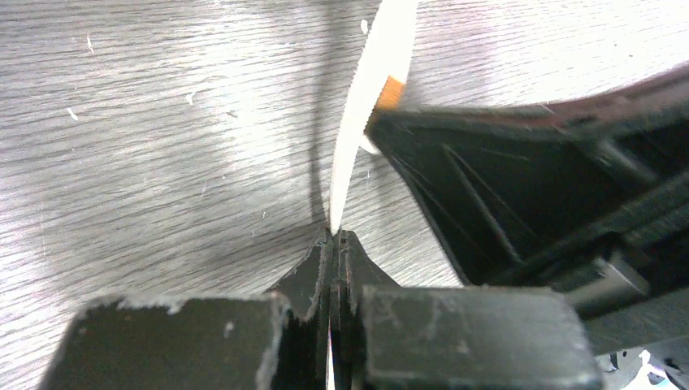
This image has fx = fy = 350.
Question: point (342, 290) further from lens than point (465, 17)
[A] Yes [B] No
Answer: [B] No

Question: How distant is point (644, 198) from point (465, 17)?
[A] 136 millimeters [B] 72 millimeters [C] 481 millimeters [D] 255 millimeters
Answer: [A] 136 millimeters

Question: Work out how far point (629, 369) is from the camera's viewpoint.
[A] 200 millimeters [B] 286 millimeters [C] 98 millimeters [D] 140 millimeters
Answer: [B] 286 millimeters

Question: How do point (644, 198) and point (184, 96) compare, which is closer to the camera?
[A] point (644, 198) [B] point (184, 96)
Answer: [A] point (644, 198)

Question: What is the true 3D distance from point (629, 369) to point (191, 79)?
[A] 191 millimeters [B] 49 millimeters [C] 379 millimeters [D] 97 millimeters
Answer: [C] 379 millimeters

